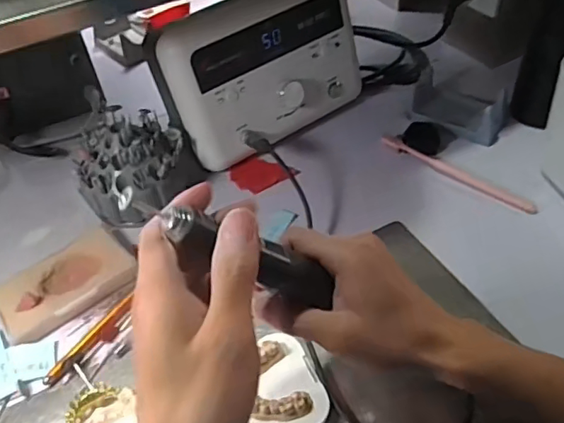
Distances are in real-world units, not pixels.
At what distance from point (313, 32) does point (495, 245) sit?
0.927ft

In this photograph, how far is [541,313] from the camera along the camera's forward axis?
1.644 feet

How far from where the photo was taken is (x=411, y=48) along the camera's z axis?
0.706m

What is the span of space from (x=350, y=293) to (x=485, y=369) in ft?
0.289

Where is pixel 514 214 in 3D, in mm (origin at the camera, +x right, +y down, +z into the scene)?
(222, 3, 510)

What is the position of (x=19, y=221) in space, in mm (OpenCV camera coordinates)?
(-267, 10, 546)

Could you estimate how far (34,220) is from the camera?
1.791ft

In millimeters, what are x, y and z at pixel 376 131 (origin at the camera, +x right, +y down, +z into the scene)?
(105, -89, 596)

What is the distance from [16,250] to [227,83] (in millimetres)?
260

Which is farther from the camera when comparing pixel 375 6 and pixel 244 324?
pixel 375 6

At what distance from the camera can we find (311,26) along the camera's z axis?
1.819ft

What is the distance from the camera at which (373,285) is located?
0.313m

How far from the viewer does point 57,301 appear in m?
0.468

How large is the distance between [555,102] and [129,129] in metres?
0.394

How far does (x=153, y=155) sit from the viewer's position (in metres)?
0.510

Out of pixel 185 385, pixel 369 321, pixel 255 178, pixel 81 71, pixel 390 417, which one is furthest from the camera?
pixel 81 71

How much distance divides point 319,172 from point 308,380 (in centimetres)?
23.9

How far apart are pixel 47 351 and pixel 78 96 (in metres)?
0.326

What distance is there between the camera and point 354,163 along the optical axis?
57.7 cm

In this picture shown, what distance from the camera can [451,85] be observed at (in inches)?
25.55

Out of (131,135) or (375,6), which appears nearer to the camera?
(131,135)

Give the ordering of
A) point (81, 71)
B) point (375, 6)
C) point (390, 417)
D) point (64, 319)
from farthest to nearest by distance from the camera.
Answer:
point (375, 6)
point (81, 71)
point (64, 319)
point (390, 417)

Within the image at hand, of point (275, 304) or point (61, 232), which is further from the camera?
point (61, 232)
